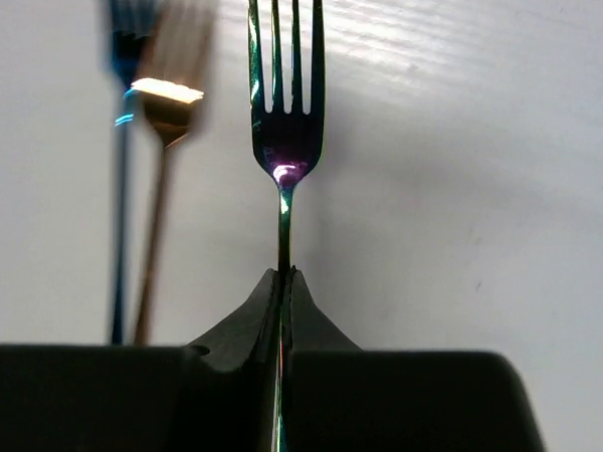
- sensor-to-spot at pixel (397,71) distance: 15.8 cm
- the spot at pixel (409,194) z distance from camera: 17.3 cm
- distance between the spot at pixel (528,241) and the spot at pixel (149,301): 18.5 cm
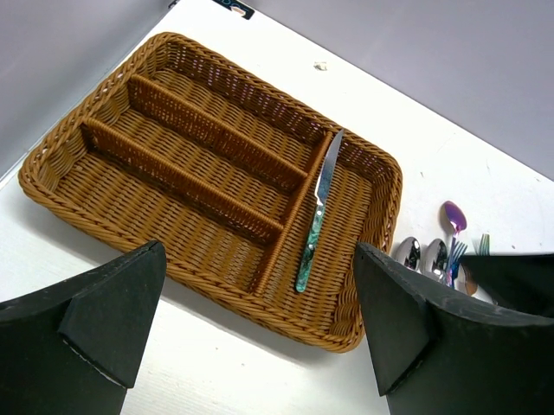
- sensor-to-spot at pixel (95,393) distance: 9.2 cm
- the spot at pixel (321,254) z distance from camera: 45.1 cm
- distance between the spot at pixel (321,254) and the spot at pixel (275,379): 16.2 cm
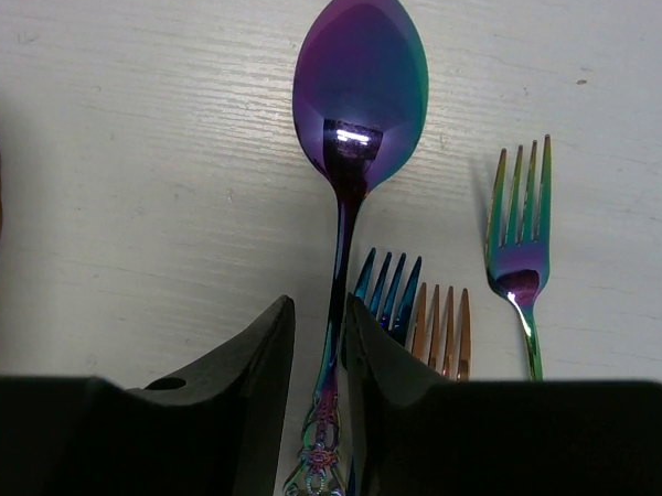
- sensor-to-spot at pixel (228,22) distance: 14.6 cm
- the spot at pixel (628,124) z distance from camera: 15.2 cm
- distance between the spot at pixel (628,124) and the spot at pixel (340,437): 15.8 cm
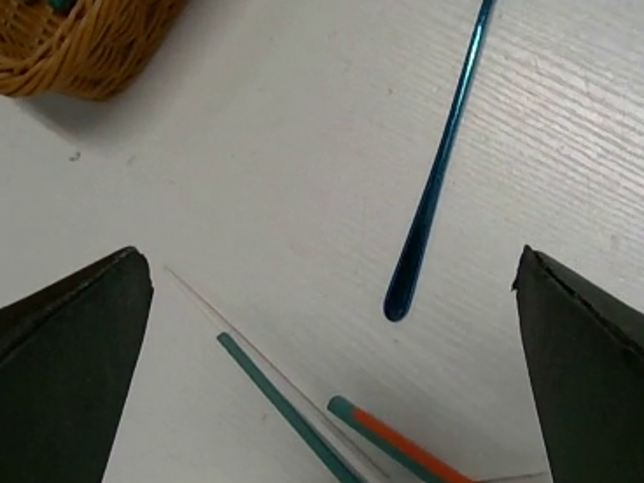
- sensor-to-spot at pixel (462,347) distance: 29.0 cm
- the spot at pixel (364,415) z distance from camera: 30.3 cm
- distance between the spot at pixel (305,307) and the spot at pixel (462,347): 7.3 cm
